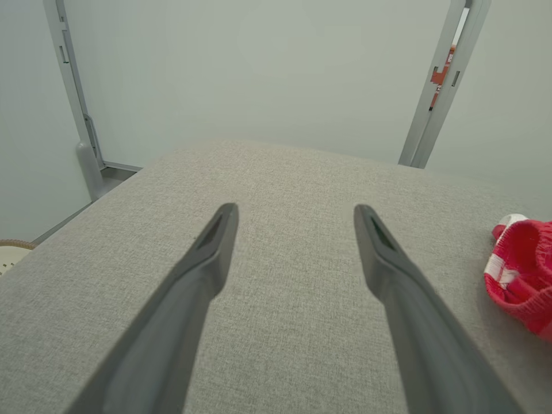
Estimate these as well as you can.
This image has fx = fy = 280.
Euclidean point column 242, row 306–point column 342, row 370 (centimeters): 8.5
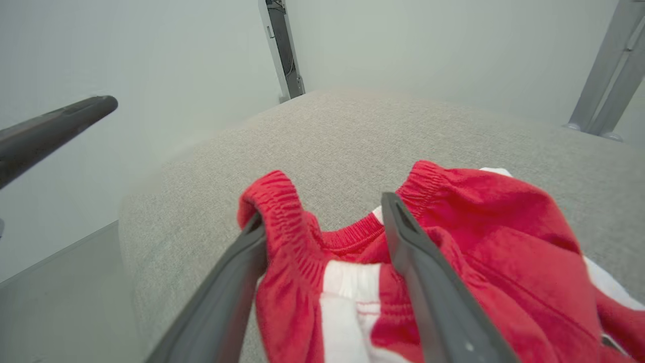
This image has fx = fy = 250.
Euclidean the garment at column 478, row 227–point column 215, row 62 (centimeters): 82.9
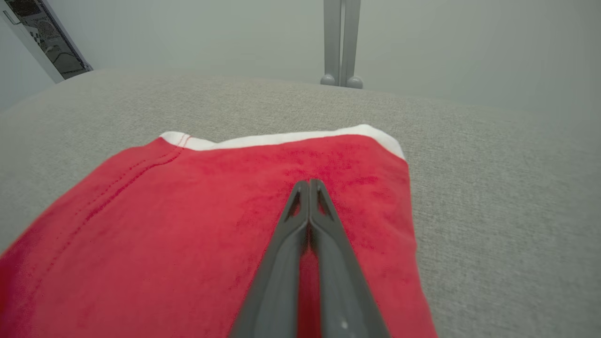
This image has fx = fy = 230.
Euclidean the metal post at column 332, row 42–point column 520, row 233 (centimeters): 52.2
